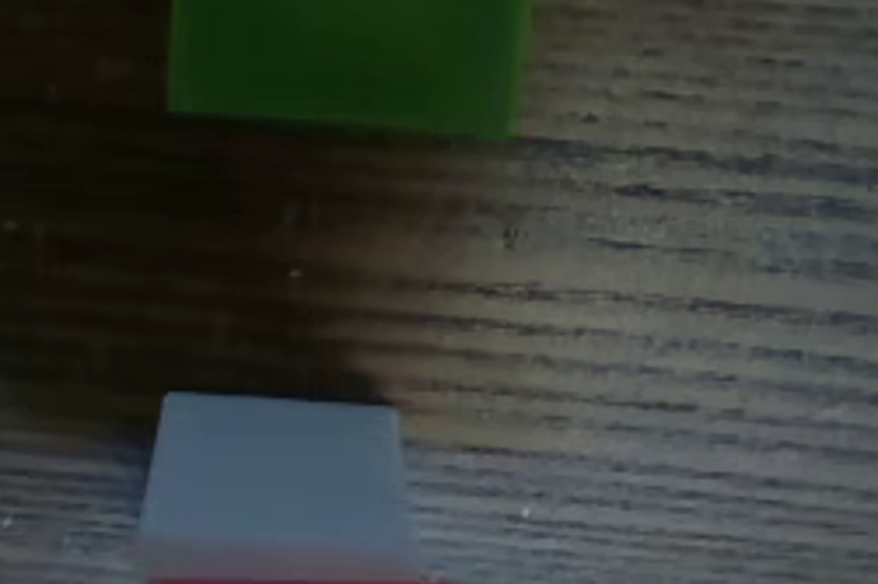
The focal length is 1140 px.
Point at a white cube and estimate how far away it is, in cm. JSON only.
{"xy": [278, 480], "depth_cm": 11.0}
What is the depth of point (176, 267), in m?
0.118
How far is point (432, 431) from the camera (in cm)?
12.7
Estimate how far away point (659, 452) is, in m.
0.128
